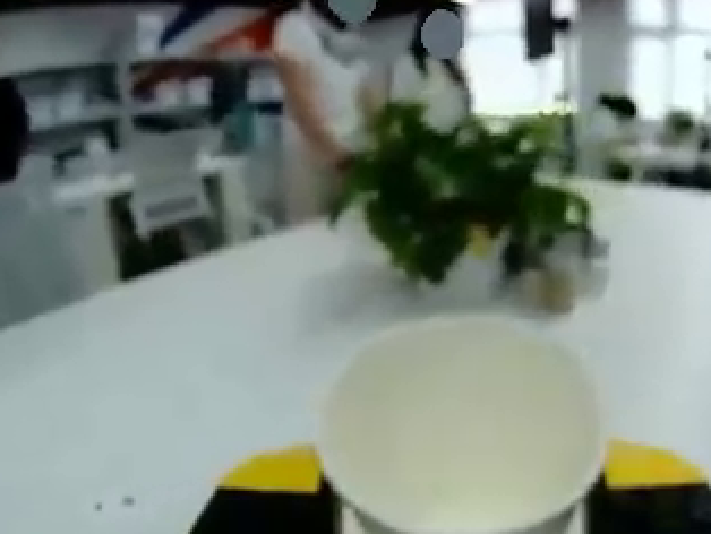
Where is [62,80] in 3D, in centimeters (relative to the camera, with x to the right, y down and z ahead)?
(-301.8, -174.8, 390.7)

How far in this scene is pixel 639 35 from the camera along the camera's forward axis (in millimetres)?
4209

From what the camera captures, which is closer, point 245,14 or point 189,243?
point 189,243

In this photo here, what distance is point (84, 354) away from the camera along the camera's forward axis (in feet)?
2.168

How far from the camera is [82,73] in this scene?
4060 mm

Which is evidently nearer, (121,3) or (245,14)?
(121,3)

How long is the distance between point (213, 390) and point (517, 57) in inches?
221.47

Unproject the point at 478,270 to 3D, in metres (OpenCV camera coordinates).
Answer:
(0.185, 0.006, 0.709)

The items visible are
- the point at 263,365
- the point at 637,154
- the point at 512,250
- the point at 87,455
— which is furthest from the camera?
the point at 637,154

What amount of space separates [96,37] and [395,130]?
490.4 centimetres

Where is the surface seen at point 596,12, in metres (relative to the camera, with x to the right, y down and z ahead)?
(2.652, -2.930, 4.456)

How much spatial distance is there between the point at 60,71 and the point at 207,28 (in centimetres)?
189.3

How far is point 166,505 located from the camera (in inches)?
14.91

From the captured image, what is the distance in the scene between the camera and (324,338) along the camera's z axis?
0.680 meters

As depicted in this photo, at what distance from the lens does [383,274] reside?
0.900 meters

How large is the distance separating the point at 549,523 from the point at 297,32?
1.569 metres

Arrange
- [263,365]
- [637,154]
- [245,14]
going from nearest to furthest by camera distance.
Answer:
1. [263,365]
2. [637,154]
3. [245,14]

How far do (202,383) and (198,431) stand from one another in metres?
0.100

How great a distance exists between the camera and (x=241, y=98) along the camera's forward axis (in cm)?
438.6

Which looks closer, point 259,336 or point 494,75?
point 259,336

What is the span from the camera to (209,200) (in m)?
2.922

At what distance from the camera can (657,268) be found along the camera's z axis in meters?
0.803

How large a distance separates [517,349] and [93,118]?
517.3 centimetres
